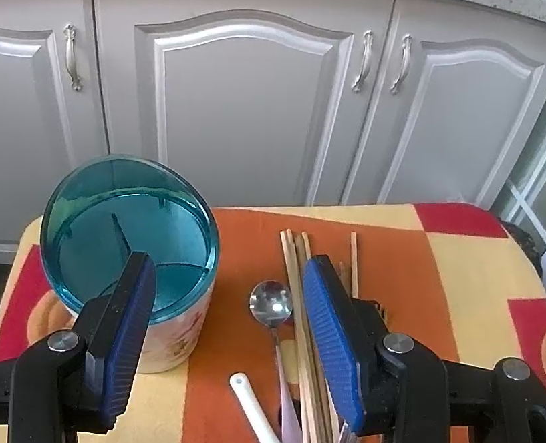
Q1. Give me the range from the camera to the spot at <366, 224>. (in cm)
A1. approx. 47.5 centimeters

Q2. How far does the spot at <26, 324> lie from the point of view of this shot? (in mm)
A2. approx. 327 millimeters

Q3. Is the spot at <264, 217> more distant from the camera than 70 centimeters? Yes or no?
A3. no

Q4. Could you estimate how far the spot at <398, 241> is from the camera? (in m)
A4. approx. 0.463 meters

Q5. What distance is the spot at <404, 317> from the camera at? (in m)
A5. approx. 0.394 meters

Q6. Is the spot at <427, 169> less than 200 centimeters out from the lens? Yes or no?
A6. yes

